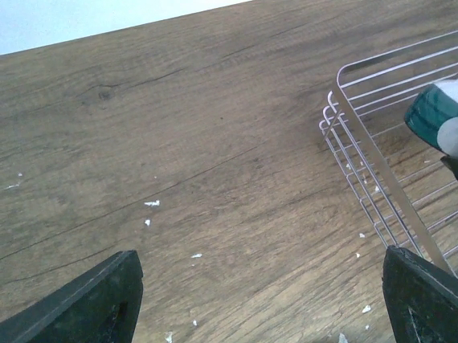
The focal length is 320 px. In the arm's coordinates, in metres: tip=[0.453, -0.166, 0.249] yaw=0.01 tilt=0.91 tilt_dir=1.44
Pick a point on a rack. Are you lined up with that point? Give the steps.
Rack: at (451, 233)
Where the gripper would land if lowered vertically: (217, 296)
Offset right in the picture ≈ 0.276 m
Offset up in the picture ≈ 0.070 m
Picture right, in the arm's axes = (cos(yaw), sin(yaw)) = (cos(0.01), sin(0.01)) = (1.000, 0.010)
Picture up, in the arm's axes = (-sin(yaw), cos(yaw)) = (-0.010, 1.000)
Move = offset right × picture right + offset up × picture up = 0.276 × (1.000, 0.010) + 0.070 × (-0.010, 1.000) = (0.275, 0.073) m
Goal = tip + move = (0.453, -0.166) + (0.275, 0.073) = (0.728, -0.093) m
Length of the move = √(0.275² + 0.073²) = 0.285 m
Lined up (within 0.02 m)? 0.285 ≥ 0.02, so no
